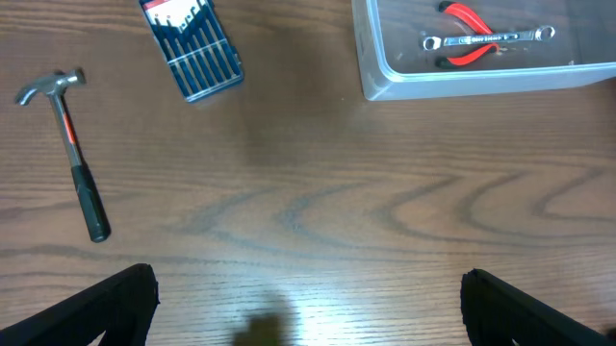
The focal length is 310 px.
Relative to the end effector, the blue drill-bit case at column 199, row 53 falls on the left.
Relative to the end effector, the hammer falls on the left.
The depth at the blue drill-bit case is 34.1 centimetres.
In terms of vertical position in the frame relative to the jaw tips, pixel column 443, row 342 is further down.
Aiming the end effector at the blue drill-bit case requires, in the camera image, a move up.
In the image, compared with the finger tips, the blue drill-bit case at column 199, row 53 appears higher.
